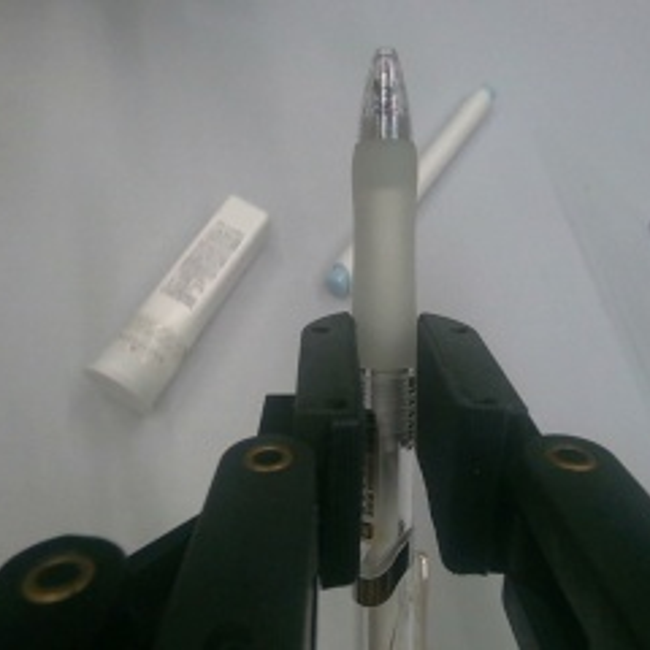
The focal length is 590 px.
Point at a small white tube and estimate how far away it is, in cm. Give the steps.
Position in the image: (136, 366)
Edges: (163, 281), (209, 319)
Size in the image = sqrt((209 - 163)**2 + (319 - 281)**2) = 60 px
Actual size ~ 2.1 cm
Depth = focal length * actual size / size in the image = 590 * 2.1 / 60 = 20.6 cm
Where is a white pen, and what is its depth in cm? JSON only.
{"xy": [472, 112], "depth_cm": 29.3}
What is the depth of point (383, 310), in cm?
10.1
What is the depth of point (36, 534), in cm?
19.0
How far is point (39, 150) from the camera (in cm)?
25.1
